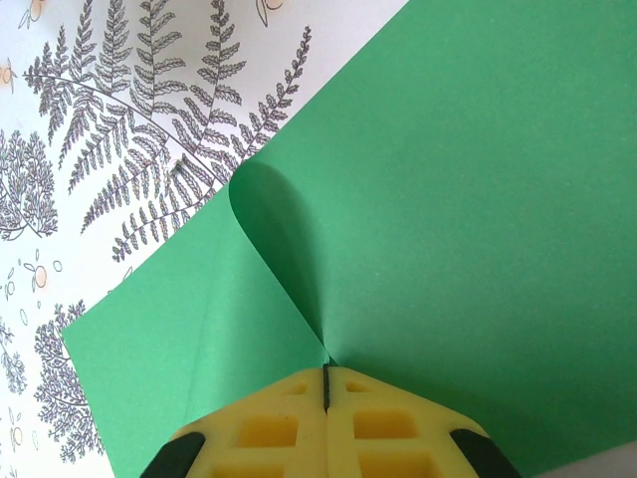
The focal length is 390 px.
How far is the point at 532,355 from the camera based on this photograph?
0.07 meters

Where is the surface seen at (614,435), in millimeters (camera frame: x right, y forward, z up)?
(53, 69, -35)

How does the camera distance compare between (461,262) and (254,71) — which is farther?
(254,71)

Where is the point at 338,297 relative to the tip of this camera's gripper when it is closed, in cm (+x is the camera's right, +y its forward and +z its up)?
(0.3, 0.0, 2.2)

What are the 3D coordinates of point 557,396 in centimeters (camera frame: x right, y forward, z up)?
(4.5, 7.3, -3.0)

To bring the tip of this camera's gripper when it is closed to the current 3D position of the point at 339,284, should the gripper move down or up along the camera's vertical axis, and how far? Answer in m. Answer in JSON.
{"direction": "up", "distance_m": 0.025}

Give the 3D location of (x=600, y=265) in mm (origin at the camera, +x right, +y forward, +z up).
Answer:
(51, 70, -5)

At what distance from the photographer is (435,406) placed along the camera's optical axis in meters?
0.07

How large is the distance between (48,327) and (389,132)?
15.8cm

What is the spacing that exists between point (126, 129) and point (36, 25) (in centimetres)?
8.2

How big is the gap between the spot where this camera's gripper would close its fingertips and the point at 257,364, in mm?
19

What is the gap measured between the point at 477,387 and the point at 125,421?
11.6 centimetres

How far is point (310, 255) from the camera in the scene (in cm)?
9.7

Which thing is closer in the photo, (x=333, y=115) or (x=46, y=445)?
(x=333, y=115)

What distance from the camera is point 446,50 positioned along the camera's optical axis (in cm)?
8.4

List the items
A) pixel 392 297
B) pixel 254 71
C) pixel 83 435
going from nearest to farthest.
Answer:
pixel 392 297
pixel 254 71
pixel 83 435

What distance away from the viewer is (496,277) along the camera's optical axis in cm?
7.8

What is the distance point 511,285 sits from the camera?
7.7 cm

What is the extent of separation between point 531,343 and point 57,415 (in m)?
0.17

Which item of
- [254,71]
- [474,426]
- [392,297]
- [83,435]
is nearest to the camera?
[474,426]

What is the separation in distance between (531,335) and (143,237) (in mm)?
116

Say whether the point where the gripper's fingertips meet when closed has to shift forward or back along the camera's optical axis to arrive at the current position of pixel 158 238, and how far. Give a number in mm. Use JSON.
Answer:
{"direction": "forward", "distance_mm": 33}

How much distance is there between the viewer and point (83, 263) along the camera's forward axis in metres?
0.15

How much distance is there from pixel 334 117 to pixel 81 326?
0.401ft

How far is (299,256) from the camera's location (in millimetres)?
98

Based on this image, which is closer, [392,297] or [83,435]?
[392,297]

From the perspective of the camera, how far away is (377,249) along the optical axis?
89mm
